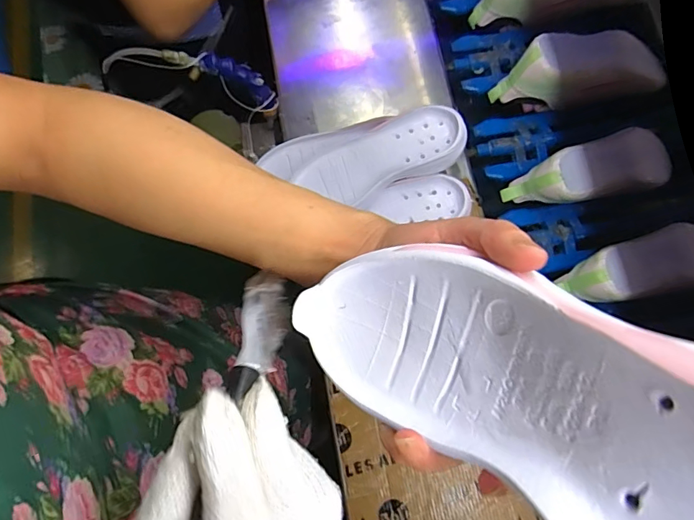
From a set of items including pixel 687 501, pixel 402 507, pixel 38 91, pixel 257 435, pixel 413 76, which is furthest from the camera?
pixel 413 76

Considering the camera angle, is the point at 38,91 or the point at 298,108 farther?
the point at 298,108

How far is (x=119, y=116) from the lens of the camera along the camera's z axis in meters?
0.277

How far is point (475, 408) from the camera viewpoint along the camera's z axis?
0.681 feet

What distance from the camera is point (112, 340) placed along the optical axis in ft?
1.148

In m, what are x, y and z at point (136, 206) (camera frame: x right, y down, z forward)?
(-0.125, -0.032, 0.280)

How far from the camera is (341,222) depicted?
278 mm

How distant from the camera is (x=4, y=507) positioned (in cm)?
16.9

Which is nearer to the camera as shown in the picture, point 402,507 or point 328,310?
point 328,310

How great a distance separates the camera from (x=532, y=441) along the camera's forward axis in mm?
180

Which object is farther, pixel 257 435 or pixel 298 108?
pixel 298 108

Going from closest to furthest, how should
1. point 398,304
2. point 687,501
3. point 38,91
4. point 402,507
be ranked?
1. point 687,501
2. point 398,304
3. point 38,91
4. point 402,507

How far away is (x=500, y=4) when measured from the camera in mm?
630

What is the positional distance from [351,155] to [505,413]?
43.5 centimetres

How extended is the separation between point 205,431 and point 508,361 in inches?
4.98

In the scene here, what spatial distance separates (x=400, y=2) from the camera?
0.665m

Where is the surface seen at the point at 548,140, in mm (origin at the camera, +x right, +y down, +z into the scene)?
(274, -162, 640)

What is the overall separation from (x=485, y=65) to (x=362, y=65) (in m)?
0.176

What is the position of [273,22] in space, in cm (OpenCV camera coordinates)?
(-10.9, -35.5, 70.2)

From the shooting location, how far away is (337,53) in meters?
0.663

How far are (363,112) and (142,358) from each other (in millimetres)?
435

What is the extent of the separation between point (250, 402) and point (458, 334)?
3.89 inches

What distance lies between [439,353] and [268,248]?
0.382ft
